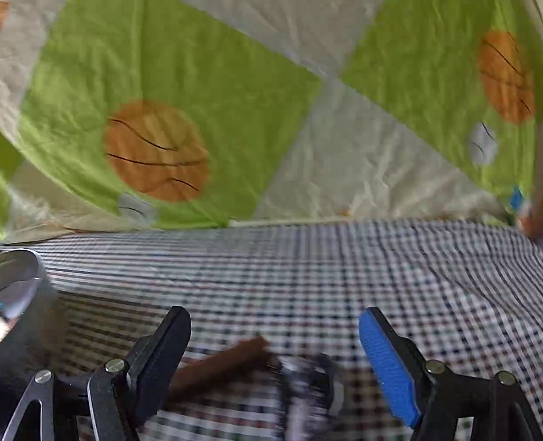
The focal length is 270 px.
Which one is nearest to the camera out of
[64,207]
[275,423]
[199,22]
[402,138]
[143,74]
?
[275,423]

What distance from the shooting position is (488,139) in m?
0.310

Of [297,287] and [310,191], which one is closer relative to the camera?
[297,287]

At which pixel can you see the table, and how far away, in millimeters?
(360, 261), 314 millimeters

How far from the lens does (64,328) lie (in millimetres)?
214

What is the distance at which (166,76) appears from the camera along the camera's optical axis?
0.297m

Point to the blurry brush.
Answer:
(304, 402)

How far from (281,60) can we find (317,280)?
10.44 inches

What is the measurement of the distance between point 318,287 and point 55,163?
0.457m

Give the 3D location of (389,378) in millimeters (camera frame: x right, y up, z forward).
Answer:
(40, -53, 75)

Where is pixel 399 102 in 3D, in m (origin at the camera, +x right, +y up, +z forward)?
(0.168, 0.160, 0.311)

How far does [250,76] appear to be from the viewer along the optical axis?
30.4cm

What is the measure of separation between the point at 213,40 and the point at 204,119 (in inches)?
4.16

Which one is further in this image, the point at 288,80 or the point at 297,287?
the point at 288,80

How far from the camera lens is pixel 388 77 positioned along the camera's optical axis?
0.297 metres

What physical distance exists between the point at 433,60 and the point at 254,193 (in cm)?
32.5

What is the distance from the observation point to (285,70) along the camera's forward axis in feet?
0.986

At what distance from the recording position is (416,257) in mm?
303

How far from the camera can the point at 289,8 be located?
0.858 feet
